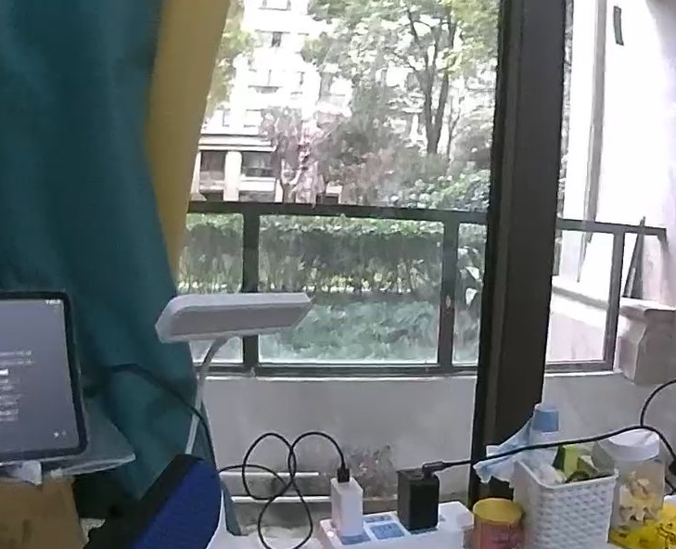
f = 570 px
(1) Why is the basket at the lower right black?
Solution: The basket at the lower right is actually white.
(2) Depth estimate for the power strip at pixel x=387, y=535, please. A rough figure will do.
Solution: 60 centimeters
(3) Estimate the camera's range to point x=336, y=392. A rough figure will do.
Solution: 72 centimeters
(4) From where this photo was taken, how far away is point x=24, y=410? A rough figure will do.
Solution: 48 centimeters
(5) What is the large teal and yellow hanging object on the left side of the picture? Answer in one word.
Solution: Curtain
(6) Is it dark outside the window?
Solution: No, it is daylight outside.
